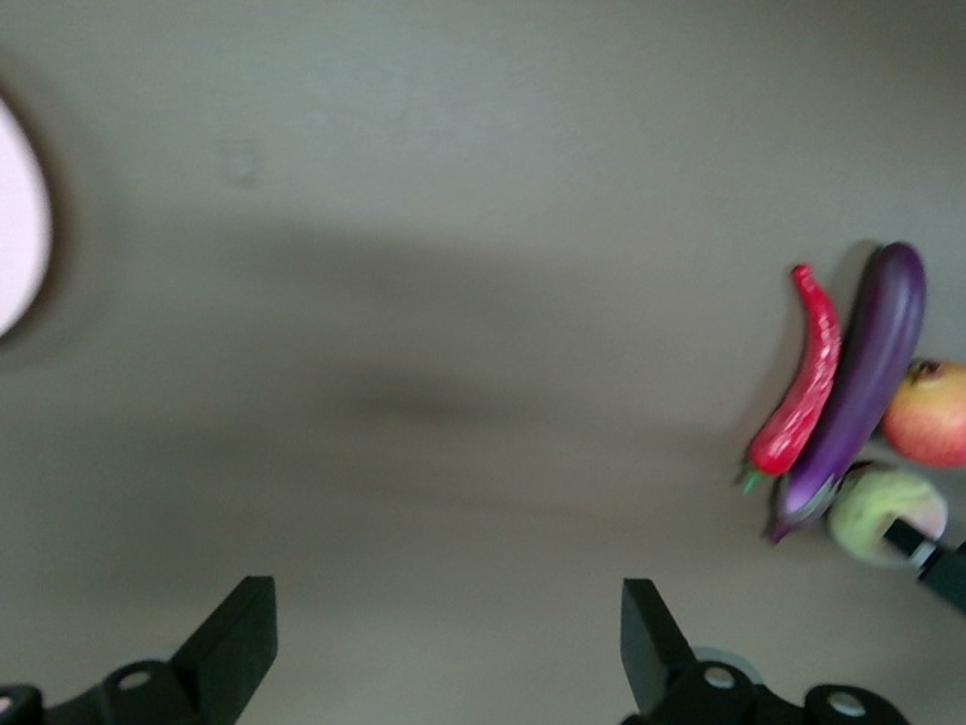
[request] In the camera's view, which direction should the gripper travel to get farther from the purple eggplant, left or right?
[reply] Left.
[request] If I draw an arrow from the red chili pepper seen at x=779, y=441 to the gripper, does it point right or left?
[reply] Left.
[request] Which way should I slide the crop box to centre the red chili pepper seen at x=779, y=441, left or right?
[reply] Right.
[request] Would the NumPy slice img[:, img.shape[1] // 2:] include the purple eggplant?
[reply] Yes.
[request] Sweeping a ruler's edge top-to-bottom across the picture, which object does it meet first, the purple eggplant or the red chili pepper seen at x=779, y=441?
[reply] The purple eggplant.
